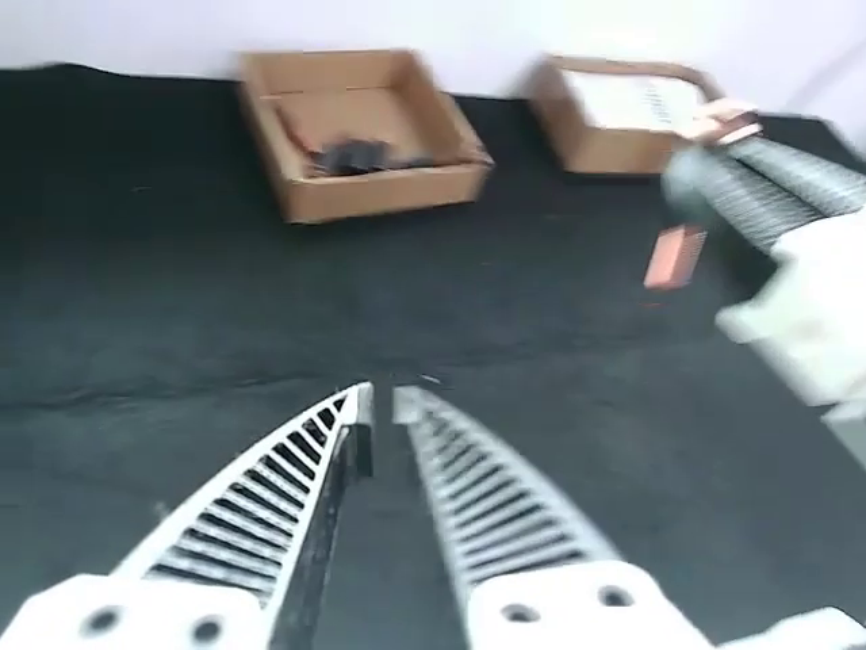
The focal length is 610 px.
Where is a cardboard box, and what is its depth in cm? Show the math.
Location: (393, 190)
Endpoints: (259, 141), (462, 114)
Size in the image = √((462 − 259)² + (141 − 114)²) = 205 px
Real size ≈ 15.9 cm
Distance = focal length × real size / size in the image = 610 × 15.9 / 205 = 47.3 cm
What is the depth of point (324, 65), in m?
0.498
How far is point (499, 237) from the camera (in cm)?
47.7
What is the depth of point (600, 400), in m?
0.412
